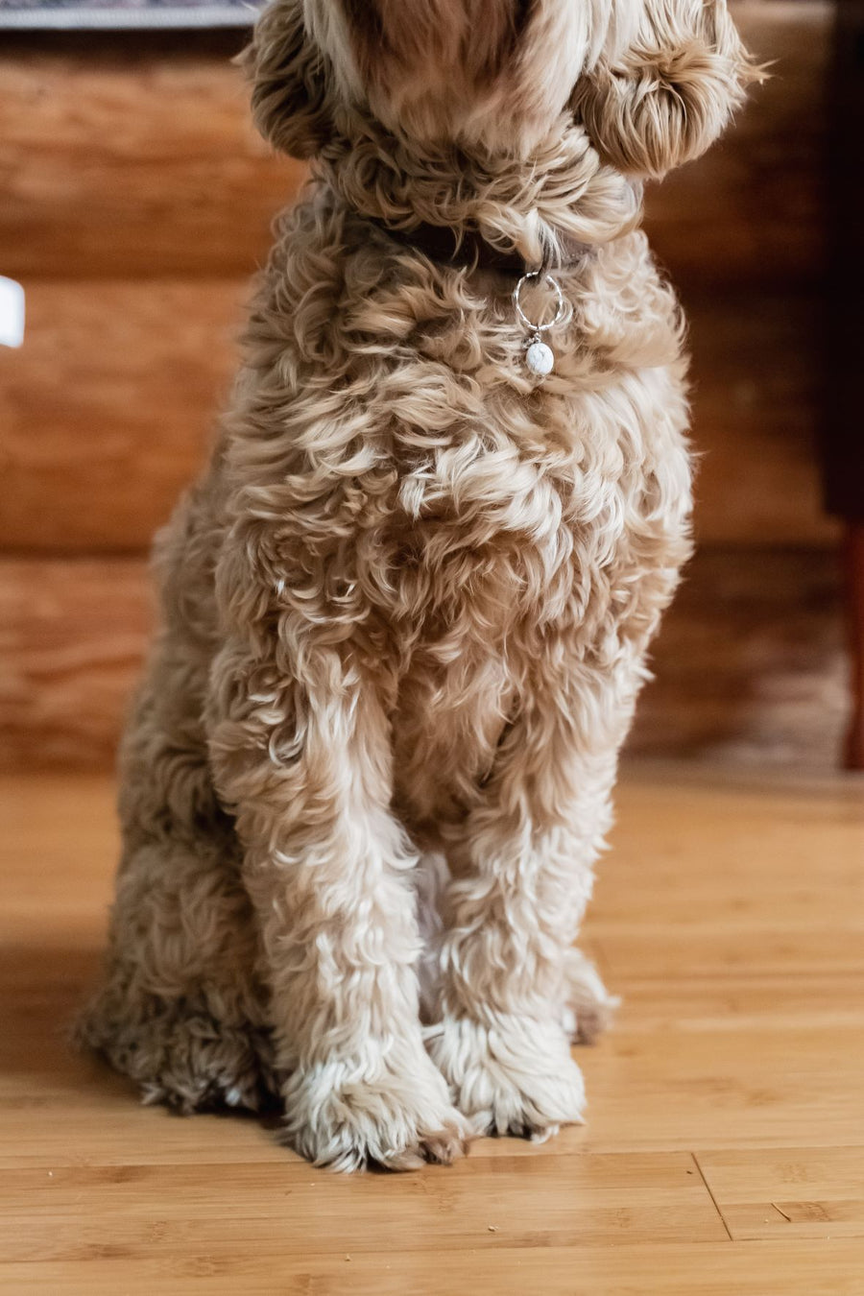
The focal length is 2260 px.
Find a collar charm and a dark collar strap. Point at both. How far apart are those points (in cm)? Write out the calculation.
Collar charm: at (537, 329), depth ~ 119.8 cm
Dark collar strap: at (474, 248), depth ~ 120.9 cm
Offset in the image plane ~ 5.6 cm
Depth offset = 120.9 - 119.8 = 1.1 cm
Total distance = sqrt(offset in the image plane**2 + depth offset**2) = sqrt(5.6**2 + 1.1**2) = 5.7 cm
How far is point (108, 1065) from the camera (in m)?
1.37
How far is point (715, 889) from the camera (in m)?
1.73
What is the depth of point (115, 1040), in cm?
136.4
